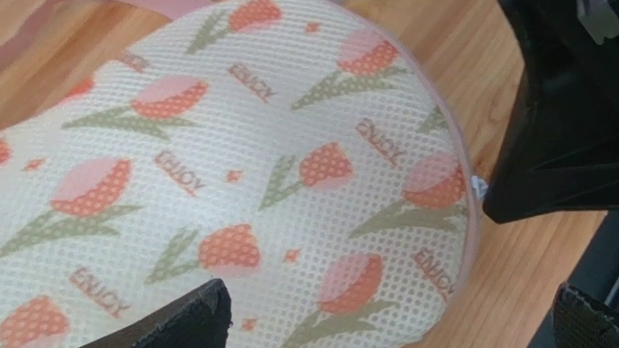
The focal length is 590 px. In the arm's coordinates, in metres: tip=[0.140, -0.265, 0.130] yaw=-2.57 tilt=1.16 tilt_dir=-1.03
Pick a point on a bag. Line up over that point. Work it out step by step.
Bag: at (245, 160)
Where the gripper would land: (375, 334)
Error right in the image ≈ -0.053 m
Error up in the image ≈ 0.067 m
Image right, in the arm's axes = (cos(yaw), sin(yaw)) = (cos(-2.57), sin(-2.57)) = (-0.841, -0.541)
Image up, in the arm's axes = (-sin(yaw), cos(yaw)) = (0.541, -0.841)
Move = error right × image right + error up × image up = -0.053 × (-0.841, -0.541) + 0.067 × (0.541, -0.841) = (0.081, -0.028) m
New position = tip + move = (0.140, -0.265) + (0.081, -0.028) = (0.221, -0.293) m
Length of the move = √(0.081² + (-0.028)²) = 0.086 m
Lined up already (within 0.02 m)? 0.086 ≥ 0.02, so no
